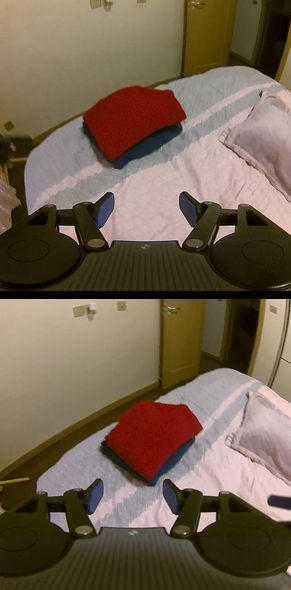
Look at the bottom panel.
**If I drew a straight line from the folded red garment located at (x=151, y=438) to the dark floor strip located at (x=82, y=433), how long would it be?
A) 50.8 cm B) 78.6 cm C) 32.9 cm D) 121.4 cm**
D) 121.4 cm

**Compute the depth of the dark floor strip located at (x=82, y=433) in camera coordinates.
A) 297.9 cm B) 150.8 cm**
B) 150.8 cm

**Give the 3D distance separating the wooden door located at (x=181, y=341) and the folded dark blue garment located at (x=170, y=465).
A) 253.5 cm B) 729.7 cm C) 430.1 cm D) 149.4 cm**
D) 149.4 cm

